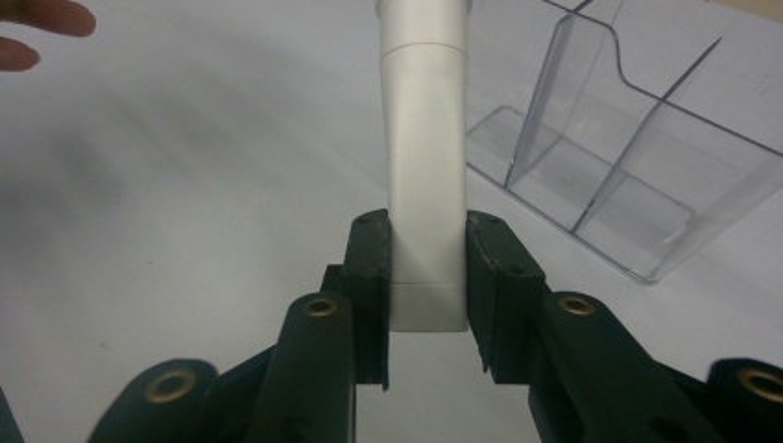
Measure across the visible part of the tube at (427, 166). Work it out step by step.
Real span ≈ 1.7 cm
Opposite edges: (388, 166), (464, 166)
Apparent span = 464 - 388 = 76 px
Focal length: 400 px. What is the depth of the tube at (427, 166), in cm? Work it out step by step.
Depth = focal length × real span / apparent span = 400 × 1.7 / 76 = 8.9 cm
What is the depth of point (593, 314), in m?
0.07
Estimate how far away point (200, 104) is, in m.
0.27
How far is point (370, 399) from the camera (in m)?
0.16
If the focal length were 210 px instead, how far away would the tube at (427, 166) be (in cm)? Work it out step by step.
Depth = focal length × real span / apparent span = 210 × 1.7 / 76 = 4.7 cm
